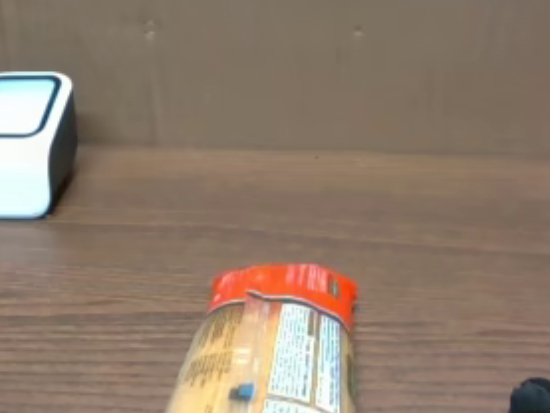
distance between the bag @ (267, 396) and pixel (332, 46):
39.5 cm
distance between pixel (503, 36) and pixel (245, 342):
40.3 cm
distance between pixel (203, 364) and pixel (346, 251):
19.6 cm
